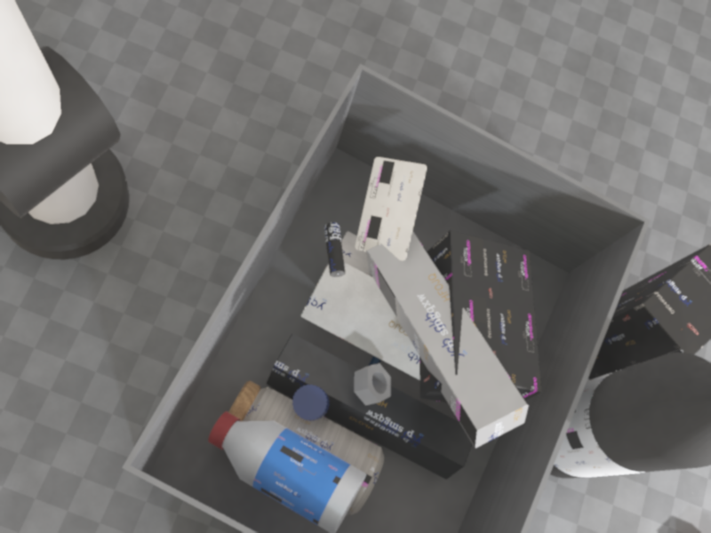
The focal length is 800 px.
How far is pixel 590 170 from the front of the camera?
0.930m

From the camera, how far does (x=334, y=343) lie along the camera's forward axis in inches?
32.22

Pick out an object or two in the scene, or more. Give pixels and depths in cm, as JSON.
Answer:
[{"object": "bottle", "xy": [289, 468], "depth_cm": 65.3}, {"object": "box", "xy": [659, 315], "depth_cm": 69.6}, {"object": "battery", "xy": [334, 250], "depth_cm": 72.4}]

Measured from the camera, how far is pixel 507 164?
2.460 feet

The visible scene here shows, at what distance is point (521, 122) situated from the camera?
0.933 meters

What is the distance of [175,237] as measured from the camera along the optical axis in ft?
2.709

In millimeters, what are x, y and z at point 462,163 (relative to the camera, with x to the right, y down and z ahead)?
(105, -102, 785)

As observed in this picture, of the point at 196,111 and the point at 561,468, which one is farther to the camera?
the point at 196,111

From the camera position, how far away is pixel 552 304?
0.871 m

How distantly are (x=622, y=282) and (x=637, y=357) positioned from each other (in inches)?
3.60

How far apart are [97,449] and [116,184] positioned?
257mm

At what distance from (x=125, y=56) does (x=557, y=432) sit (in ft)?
1.954

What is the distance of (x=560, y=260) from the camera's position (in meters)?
0.869

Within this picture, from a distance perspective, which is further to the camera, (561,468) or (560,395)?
(561,468)

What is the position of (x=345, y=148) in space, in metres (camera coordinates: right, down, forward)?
(-0.011, -0.129, 0.874)

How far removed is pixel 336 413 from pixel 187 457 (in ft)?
0.487

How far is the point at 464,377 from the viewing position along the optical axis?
639 mm

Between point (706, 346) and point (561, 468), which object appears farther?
point (706, 346)
